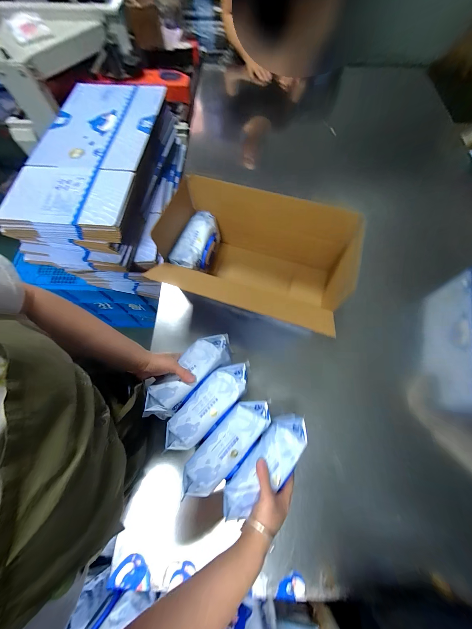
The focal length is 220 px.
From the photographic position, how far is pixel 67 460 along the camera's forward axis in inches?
7.15

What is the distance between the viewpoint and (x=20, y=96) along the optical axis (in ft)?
3.217

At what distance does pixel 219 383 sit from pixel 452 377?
718mm

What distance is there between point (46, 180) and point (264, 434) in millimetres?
858

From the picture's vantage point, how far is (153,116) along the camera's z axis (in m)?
0.717

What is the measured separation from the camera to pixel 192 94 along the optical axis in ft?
3.473

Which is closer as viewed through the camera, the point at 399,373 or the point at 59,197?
the point at 59,197

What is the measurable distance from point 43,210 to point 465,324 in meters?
1.225

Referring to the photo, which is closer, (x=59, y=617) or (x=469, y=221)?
(x=59, y=617)

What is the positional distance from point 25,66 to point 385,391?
187.1 centimetres

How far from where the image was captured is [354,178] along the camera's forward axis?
5.554 feet

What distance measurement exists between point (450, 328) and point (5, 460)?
1021 mm

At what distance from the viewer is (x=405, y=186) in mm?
1496

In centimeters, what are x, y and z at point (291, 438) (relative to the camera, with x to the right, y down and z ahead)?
(10.1, 22.7, 40.4)

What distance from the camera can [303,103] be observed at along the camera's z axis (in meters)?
1.455

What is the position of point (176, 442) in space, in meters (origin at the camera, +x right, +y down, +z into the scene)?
(-0.113, 0.241, 0.415)

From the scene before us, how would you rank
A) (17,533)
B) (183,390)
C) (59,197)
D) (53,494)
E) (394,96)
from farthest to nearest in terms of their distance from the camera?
(394,96)
(59,197)
(183,390)
(53,494)
(17,533)

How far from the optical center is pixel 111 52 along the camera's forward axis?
1.014m

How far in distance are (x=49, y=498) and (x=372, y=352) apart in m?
0.997

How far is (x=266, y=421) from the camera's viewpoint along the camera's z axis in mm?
422

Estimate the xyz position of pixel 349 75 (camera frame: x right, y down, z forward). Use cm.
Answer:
(63.7, -133.8, 123.1)

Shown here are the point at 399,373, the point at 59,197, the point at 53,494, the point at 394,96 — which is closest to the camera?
the point at 53,494

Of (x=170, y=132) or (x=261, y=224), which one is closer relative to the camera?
(x=261, y=224)
